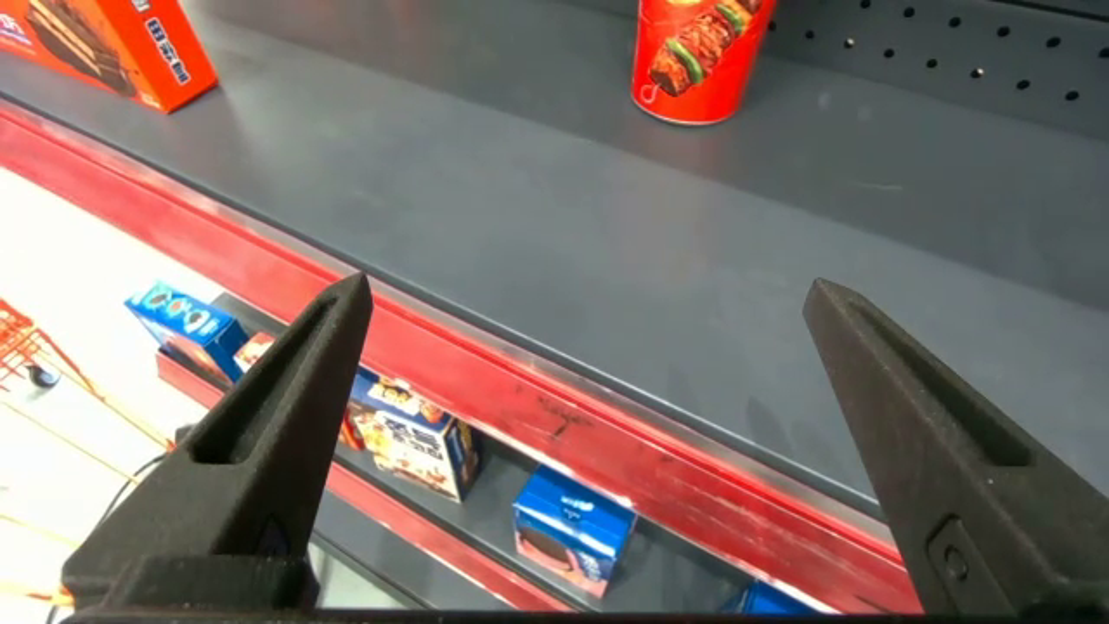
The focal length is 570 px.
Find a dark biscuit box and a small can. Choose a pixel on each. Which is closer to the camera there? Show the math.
Dark biscuit box: at (576, 526), depth ≈ 45.7 cm
Small can: at (699, 40), depth ≈ 31.7 cm
Depths: 31.7 < 45.7
Answer: small can
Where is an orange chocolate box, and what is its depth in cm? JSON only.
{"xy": [122, 44], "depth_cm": 32.0}
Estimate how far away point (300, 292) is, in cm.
31.0
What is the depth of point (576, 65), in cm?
40.5
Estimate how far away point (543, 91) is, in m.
0.383
